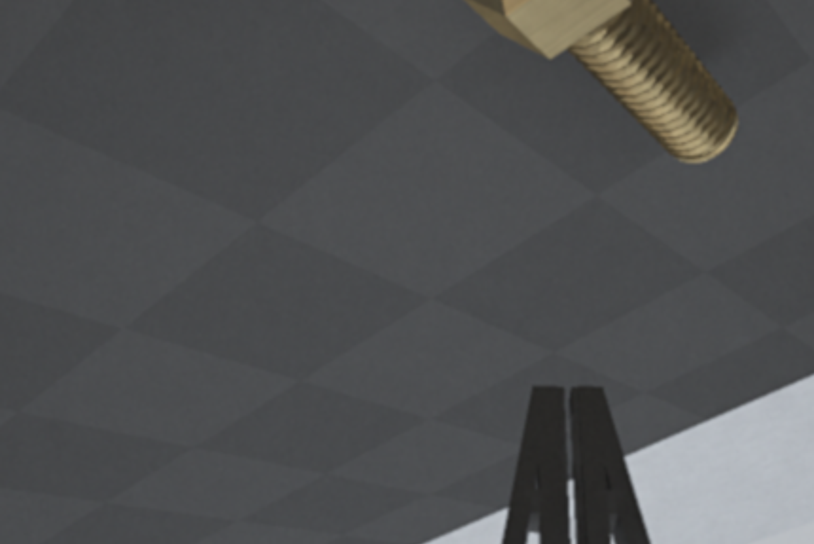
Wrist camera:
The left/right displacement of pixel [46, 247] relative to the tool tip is 0.111 metres to the left.
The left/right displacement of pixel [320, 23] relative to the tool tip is 0.043 metres to the left.
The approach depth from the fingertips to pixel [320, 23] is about 0.050 metres.
